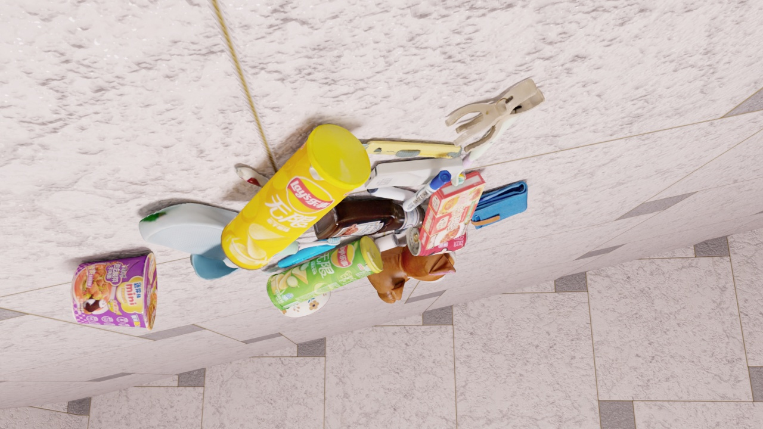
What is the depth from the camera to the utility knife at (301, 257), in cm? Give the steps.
Opposite edges: (262, 271), (339, 238)
True size across the line of sight ~ 15.5 cm
Size in the image = sqrt((339 - 262)**2 + (271 - 238)**2) = 84 px
Focal length ~ 550 px
Depth = focal length * true size / size in the image = 550 * 15.5 / 84 = 101.5 cm
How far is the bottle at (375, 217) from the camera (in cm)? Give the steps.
Opposite edges: (313, 225), (424, 217)
True size across the line of sight ~ 16.7 cm
Size in the image = sqrt((424 - 313)**2 + (225 - 217)**2) = 111 px
Depth = focal length * true size / size in the image = 550 * 16.7 / 111 = 82.7 cm
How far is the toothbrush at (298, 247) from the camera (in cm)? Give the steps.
Opposite edges: (268, 258), (340, 241)
True size across the line of sight ~ 11.9 cm
Size in the image = sqrt((340 - 268)**2 + (258 - 241)**2) = 74 px
Depth = focal length * true size / size in the image = 550 * 11.9 / 74 = 88.4 cm
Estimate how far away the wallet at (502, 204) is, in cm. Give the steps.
Opposite edges: (473, 213), (527, 194)
True size across the line of sight ~ 9.9 cm
Size in the image = sqrt((527 - 473)**2 + (213 - 194)**2) = 57 px
Depth = focal length * true size / size in the image = 550 * 9.9 / 57 = 95.5 cm
